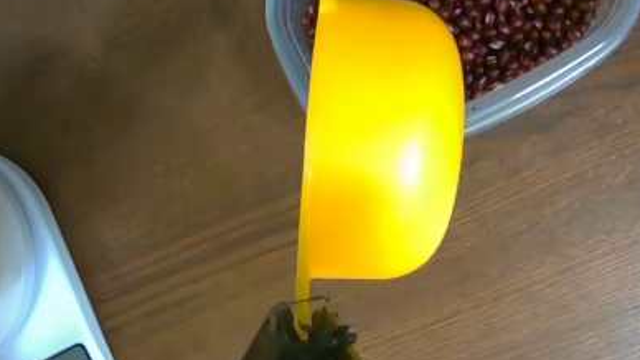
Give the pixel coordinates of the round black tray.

I can't see the round black tray here.

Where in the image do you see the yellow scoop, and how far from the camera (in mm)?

(380, 139), 95 mm

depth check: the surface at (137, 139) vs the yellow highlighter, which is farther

I don't see the yellow highlighter anywhere in the frame.

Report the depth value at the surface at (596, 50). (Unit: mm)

223 mm

